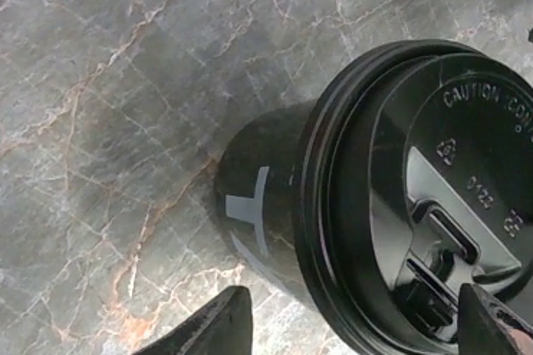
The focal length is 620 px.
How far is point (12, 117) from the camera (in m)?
0.188
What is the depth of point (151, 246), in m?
0.219
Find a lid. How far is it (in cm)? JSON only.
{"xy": [450, 164], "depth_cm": 15.5}
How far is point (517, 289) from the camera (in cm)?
17.0
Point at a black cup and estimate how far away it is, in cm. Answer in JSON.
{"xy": [390, 181], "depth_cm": 14.3}
